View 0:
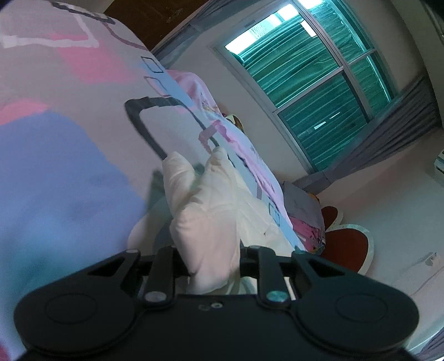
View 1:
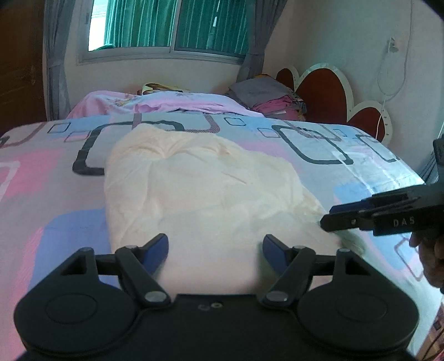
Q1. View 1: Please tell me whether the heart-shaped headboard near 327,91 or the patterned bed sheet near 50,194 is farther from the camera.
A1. the heart-shaped headboard

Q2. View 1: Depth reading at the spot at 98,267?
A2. about 0.08 metres

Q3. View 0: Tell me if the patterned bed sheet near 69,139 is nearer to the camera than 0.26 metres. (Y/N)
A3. Y

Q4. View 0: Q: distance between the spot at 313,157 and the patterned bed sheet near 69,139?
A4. about 2.03 metres

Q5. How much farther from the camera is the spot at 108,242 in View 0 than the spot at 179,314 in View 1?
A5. 0.10 metres

